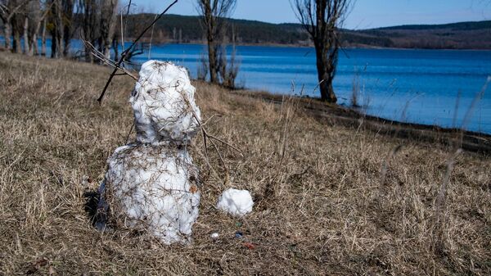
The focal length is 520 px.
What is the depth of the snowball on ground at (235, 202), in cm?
400.8
